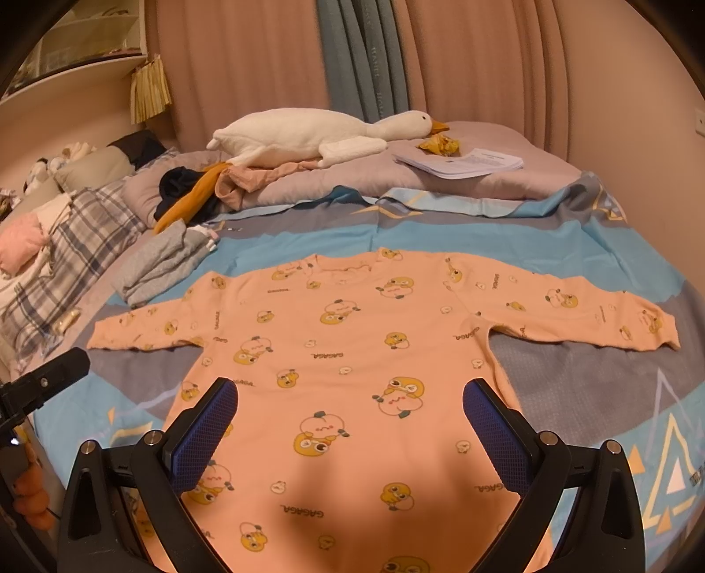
Estimate the distance between the camera and the point at column 409, row 76. In centimetres, please. Tell me briefly.
Roughly 94 cm.

Based on this photo, what's the distance between the point at column 310, row 399 and the point at column 409, row 76 (centimetres)? Tell me briefly.
Approximately 139 cm.

Depth reading at the point at column 482, row 336 (centimetres)? Tell me briefly.
25 cm or so.

What's the range from the camera to the point at column 140, row 181 (centimetres)? Tell me briefly.
I'd estimate 76 cm.

Work out how far the point at column 310, row 399 is from the camera's viewpoint. In centimetres, please. Tell me briefly.
I'd estimate 24 cm.

How far from the camera would you say the point at column 294, row 474 is (centimetres)? Tell me briefly.
I'd estimate 19 cm.

Give me the range from the camera to the point at column 461, row 102. In centimetres, please. Tell me briefly.
Estimated at 99 cm.

How far is the point at column 401, row 439 from where the picture was taken (centimetres)? Tell me briefly.
Roughly 20 cm.

